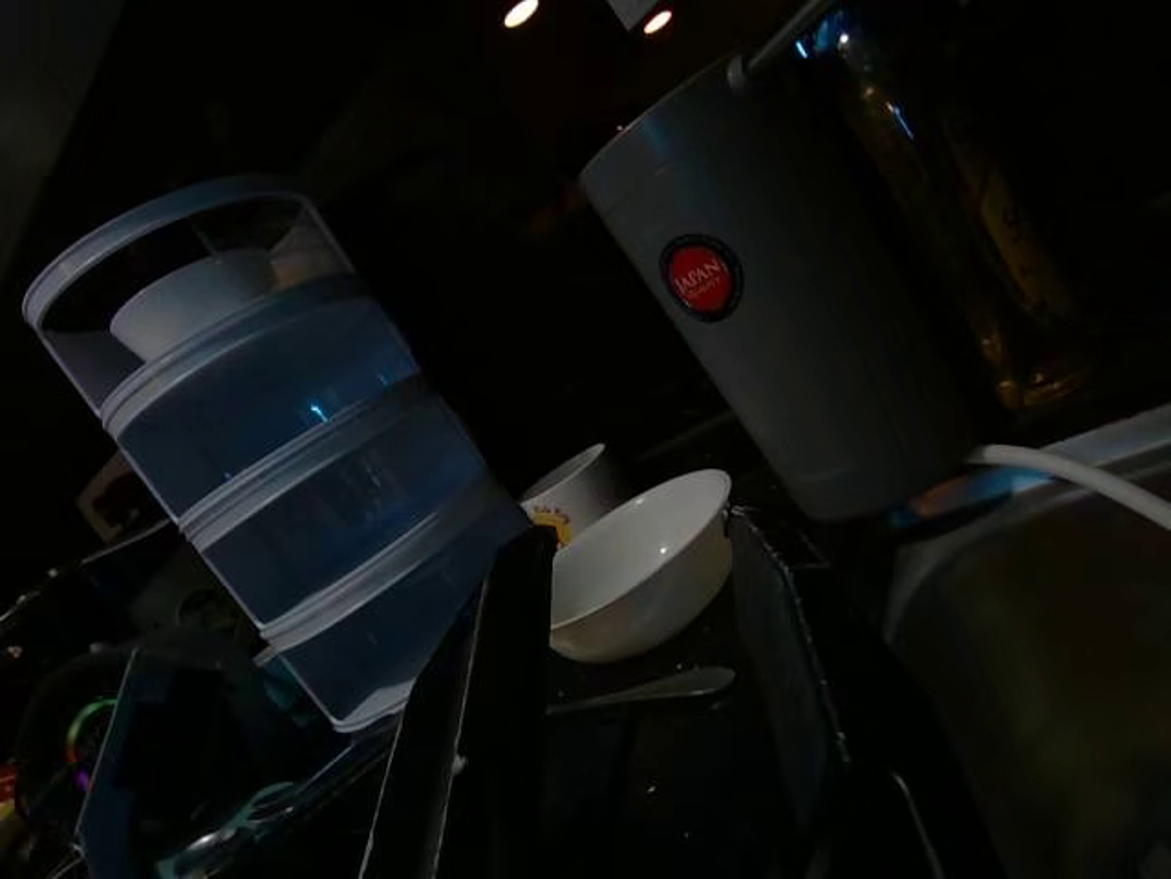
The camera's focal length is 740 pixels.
Prompt: Would the white bowl at column 193, row 297 make it through a 20mm-wide passage? Yes or no?
Response: No

